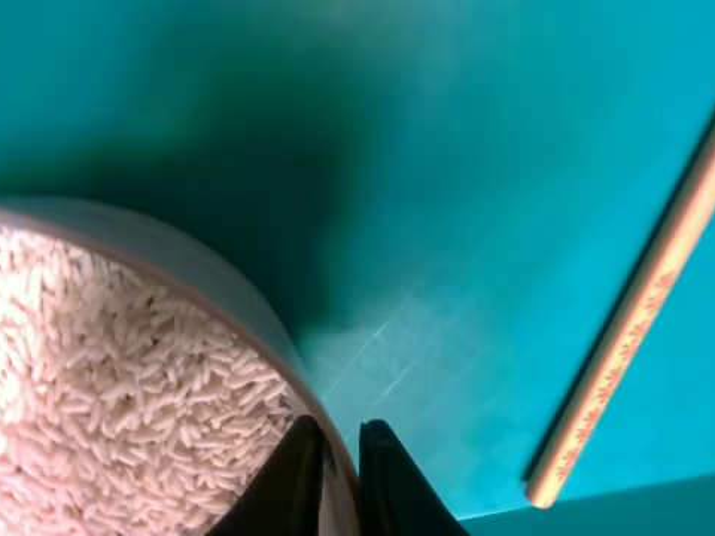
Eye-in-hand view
Does pixel [312, 457] appear closer to the camera than pixel [221, 218] in this picture?
(A) Yes
(B) No
A
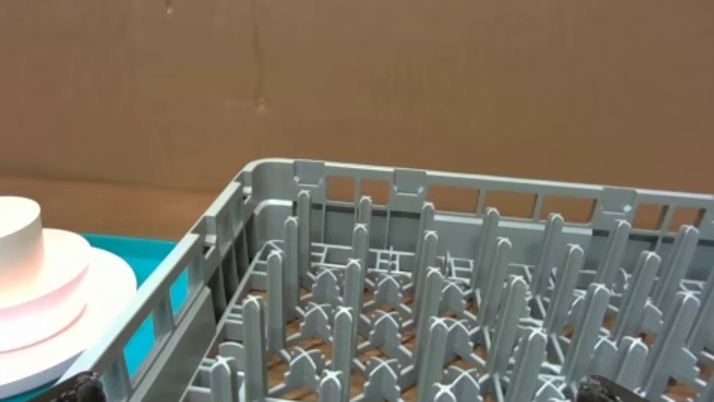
Does pixel [252, 212] appear closer to the camera than pixel [186, 162] in this picture?
(A) Yes
(B) No
A
